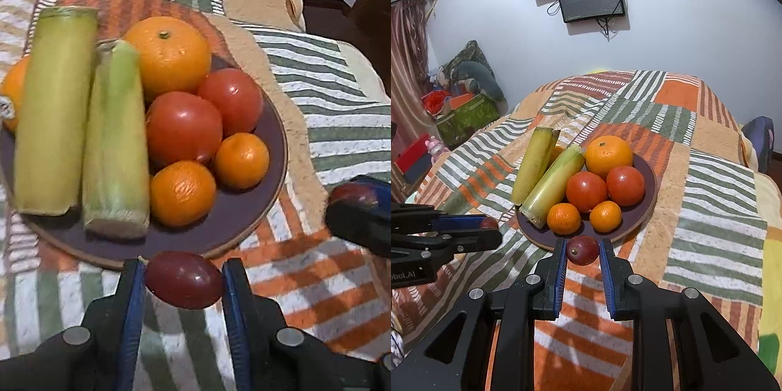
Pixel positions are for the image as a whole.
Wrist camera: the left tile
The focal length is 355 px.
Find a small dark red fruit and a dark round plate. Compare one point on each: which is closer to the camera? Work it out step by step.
Small dark red fruit: at (183, 279), depth ≈ 11.0 cm
Dark round plate: at (273, 166), depth ≈ 22.4 cm
Compare the depths: 11.0 < 22.4
Closer to the camera: small dark red fruit
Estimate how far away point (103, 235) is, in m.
0.182
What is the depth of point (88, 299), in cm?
16.9
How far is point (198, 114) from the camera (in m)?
0.199
